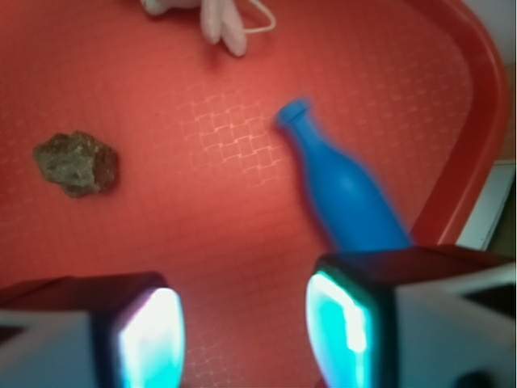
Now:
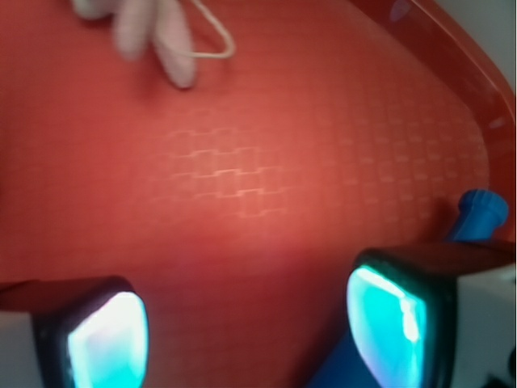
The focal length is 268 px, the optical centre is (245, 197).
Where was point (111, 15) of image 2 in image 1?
[170, 8]
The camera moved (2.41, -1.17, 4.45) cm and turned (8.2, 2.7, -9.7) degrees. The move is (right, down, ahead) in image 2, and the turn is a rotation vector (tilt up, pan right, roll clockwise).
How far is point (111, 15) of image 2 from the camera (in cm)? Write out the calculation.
Match in image 1: (170, 8)
Lens distortion: too large to triangulate
Depth by eye ≈ 10.1 cm
